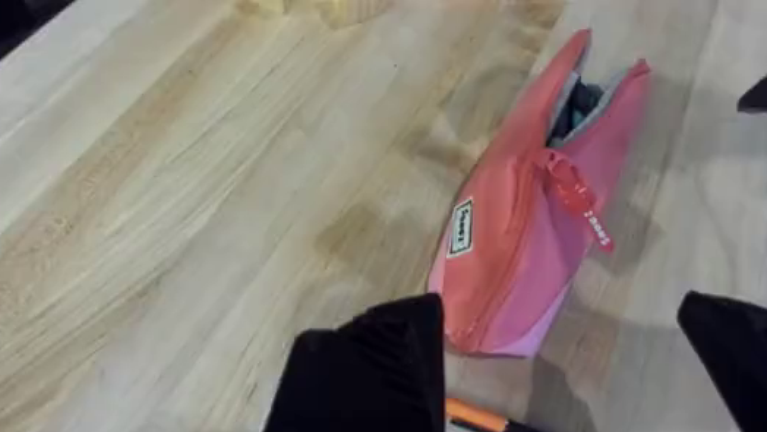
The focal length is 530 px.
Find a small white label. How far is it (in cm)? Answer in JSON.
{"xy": [461, 239], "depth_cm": 31.6}
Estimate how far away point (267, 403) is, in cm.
30.2
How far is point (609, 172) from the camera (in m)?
0.32
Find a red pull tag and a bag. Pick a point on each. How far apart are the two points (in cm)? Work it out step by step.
Red pull tag: pixel (574, 195), depth ≈ 29.3 cm
Bag: pixel (526, 227), depth ≈ 27.2 cm
Gap in the image plane ≈ 3.6 cm
Depth gap = 29.3 - 27.2 = 2.1 cm
Total distance = sqrt(gap in the image plane^2 + depth gap^2) = sqrt(3.6^2 + 2.1^2) = 4.2 cm
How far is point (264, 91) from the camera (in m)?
0.39
